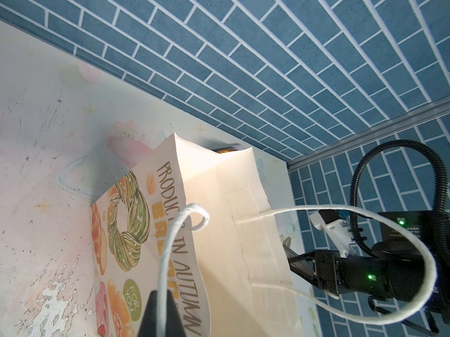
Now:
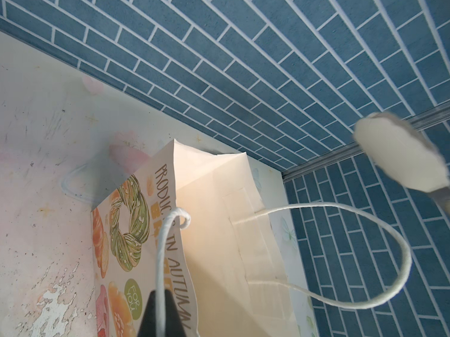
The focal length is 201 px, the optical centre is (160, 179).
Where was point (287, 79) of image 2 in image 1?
[296, 63]
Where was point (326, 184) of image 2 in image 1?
[332, 175]
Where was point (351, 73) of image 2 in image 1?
[365, 56]
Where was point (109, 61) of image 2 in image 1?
[107, 46]
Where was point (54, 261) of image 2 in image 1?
[52, 257]
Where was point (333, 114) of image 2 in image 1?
[343, 101]
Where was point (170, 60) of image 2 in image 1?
[171, 44]
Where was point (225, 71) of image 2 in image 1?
[230, 56]
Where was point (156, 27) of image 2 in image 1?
[156, 7]
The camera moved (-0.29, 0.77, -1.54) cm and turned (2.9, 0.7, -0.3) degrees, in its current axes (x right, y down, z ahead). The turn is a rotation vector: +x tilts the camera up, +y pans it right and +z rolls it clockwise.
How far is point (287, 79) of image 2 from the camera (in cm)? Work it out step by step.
In image 1: (296, 63)
Lens distortion: small, but non-square pixels can throw off triangulation
Depth by eye ~ 53.3 cm
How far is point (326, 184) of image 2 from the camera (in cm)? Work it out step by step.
In image 1: (332, 175)
Lens distortion: small
With the camera's turn undone = (332, 175) rotated by (-2.9, -0.7, 0.3) degrees = (328, 186)
Disparity in x = 328 - 326 = 2 px, too small to triangulate
Depth by eye ~ 79.0 cm
